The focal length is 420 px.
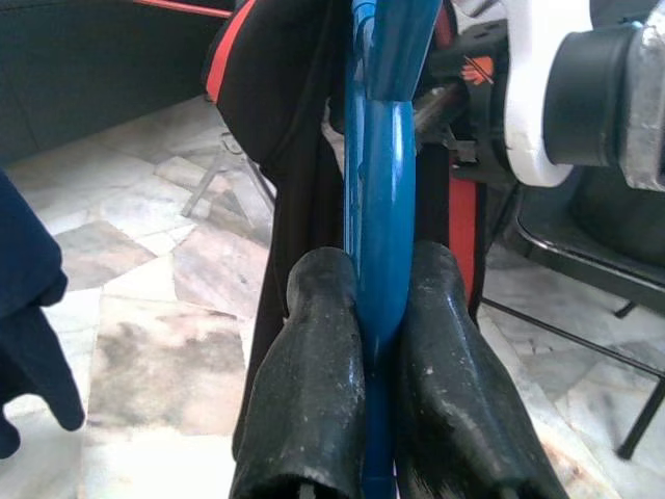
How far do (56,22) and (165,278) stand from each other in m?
0.624

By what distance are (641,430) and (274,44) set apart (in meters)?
1.003

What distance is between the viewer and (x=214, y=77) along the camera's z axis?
0.580 ft

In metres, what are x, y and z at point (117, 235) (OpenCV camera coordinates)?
(-0.599, -0.048, 1.155)

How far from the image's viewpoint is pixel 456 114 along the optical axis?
0.155 m

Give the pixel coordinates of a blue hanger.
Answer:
(380, 208)

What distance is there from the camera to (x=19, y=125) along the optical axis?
95.8cm

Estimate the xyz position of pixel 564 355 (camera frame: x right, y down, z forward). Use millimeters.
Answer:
(562, 248, 1013)

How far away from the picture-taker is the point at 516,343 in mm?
1022

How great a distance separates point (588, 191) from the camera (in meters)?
0.734

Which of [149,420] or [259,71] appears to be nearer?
[259,71]

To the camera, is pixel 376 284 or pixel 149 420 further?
pixel 149 420

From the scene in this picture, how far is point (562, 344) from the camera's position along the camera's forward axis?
3.389ft

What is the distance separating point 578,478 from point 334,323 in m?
0.977

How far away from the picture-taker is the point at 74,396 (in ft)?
2.062

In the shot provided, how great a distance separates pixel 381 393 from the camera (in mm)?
70

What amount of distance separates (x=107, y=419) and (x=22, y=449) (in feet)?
0.452

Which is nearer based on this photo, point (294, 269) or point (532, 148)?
point (294, 269)
